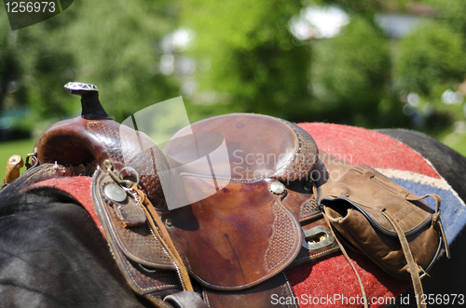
Estimate how far from the lens the leather strap near [164, 237] is. Tell me briefly.
That's 76.3 centimeters.

Measure how far the leather saddle bag near [380, 219] and the leather strap near [164, 237] are from each other. Tell me briefly.
Close to 42.2 centimeters.

In this image, which is closer: the leather saddle bag near [380, 219] or the surface at [402, 159]? Tell me briefly.
The leather saddle bag near [380, 219] is in front.

What distance separates the surface at [6, 225] from the camera? Tell me briefly.
It's roughly 75.1 centimeters from the lens.

Could you estimate how far the surface at [81, 198] is from the camera? Tell me briefly.
The camera is 78.9 centimeters from the surface at [81, 198].

How far back from the lens is the surface at [30, 203]? Tell me briefly.
Maybe 79.6 centimeters.

